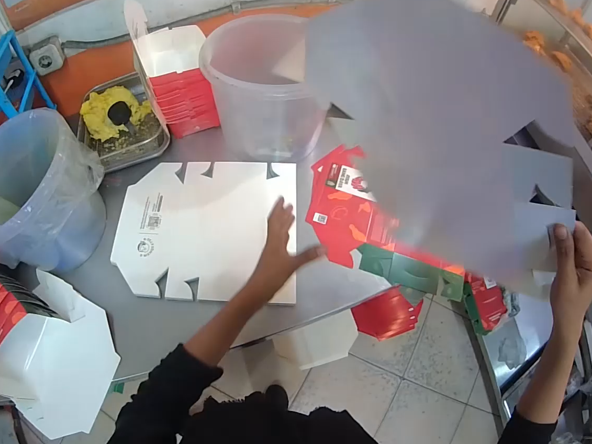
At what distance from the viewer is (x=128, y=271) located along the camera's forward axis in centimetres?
52.1

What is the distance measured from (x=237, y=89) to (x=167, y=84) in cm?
17.2

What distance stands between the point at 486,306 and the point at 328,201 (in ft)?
3.30

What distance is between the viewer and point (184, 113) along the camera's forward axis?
24.18 inches

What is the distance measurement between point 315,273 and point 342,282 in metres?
0.05

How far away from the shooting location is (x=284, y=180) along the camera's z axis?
621mm

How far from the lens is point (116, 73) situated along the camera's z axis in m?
0.71

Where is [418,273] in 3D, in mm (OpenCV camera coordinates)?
(229, 95, 566)

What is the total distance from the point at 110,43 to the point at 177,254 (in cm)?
55.7

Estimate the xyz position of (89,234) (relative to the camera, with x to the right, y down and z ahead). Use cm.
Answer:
(-38.9, 2.0, 52.0)

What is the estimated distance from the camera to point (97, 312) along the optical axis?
1.548ft

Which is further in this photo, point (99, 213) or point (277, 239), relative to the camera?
point (99, 213)

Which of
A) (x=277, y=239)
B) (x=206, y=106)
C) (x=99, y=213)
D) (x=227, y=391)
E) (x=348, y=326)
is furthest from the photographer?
(x=227, y=391)

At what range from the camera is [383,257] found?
584mm

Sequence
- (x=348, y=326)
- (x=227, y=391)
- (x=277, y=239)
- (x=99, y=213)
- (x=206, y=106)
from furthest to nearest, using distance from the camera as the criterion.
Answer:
1. (x=227, y=391)
2. (x=348, y=326)
3. (x=206, y=106)
4. (x=99, y=213)
5. (x=277, y=239)

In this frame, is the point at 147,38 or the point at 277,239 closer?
the point at 277,239

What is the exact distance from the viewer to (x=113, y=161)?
0.62 m

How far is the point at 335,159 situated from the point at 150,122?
1.392 ft

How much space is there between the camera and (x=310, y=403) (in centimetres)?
114.8

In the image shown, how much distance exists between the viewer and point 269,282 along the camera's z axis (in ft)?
1.19

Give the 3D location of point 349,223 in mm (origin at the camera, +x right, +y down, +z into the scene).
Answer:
(103, 2, 611)

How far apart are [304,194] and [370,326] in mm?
636
